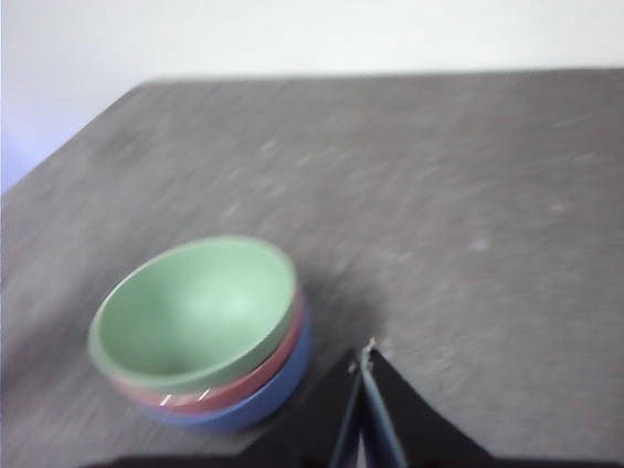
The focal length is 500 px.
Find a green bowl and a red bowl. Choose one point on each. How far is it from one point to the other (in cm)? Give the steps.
Green bowl: at (202, 312), depth ≈ 45.9 cm
Red bowl: at (219, 397), depth ≈ 34.0 cm
Gap in the image plane ≈ 6.8 cm
Depth gap = 45.9 - 34.0 = 11.9 cm
Straight-line distance = √(gap in the image plane² + depth gap²) = √(6.8² + 11.9²) = 13.7 cm
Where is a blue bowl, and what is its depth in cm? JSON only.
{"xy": [254, 408], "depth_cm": 36.9}
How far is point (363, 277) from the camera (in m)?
0.503
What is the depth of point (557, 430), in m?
0.359
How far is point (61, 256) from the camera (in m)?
0.650
